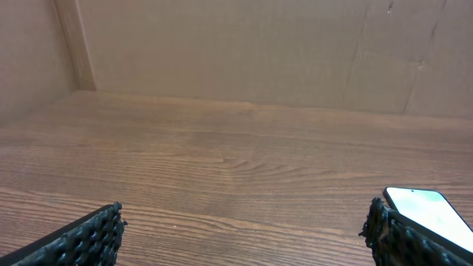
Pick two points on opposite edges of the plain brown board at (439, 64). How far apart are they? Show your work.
True span ≈ 21.7 cm
Edges: (439, 21), (439, 115)
Span in pixels = 115 - 21 = 94 px
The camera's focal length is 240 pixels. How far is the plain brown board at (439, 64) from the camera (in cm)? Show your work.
Depth = focal length × true span / span in pixels = 240 × 21.7 / 94 = 55.4 cm
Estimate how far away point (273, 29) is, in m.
0.538
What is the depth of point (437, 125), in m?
0.526
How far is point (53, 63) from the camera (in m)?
0.607
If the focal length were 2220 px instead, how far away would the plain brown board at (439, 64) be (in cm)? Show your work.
Depth = focal length × true span / span in pixels = 2220 × 21.7 / 94 = 512.5 cm
